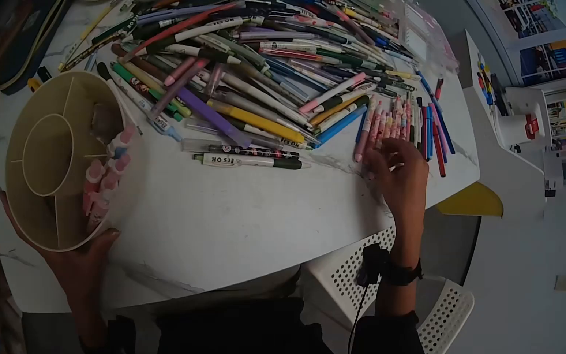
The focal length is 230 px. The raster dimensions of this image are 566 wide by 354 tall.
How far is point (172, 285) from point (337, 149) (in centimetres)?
28.1

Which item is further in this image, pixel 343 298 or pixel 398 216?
pixel 343 298

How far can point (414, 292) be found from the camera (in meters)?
0.284

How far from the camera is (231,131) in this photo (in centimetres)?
23.8

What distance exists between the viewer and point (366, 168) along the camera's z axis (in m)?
0.327

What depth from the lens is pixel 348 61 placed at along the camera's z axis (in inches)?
12.65

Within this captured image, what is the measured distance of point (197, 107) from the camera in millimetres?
230

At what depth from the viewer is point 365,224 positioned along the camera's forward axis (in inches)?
12.75

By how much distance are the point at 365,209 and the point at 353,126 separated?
0.418 feet

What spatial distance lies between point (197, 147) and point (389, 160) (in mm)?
280

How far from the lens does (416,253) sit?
0.882 feet

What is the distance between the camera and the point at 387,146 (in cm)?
32.5

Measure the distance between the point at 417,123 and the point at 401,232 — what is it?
24.2 centimetres

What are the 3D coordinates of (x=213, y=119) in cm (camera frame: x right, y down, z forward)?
(-7.6, -6.3, 23.3)

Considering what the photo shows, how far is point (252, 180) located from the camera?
0.264 metres

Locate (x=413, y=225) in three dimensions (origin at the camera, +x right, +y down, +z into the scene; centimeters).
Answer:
(17.4, 6.3, 25.9)

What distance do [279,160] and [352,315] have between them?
68.2cm

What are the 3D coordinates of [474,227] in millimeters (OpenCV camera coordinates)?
(2109, 521, 1765)

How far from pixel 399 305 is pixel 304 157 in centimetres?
27.6
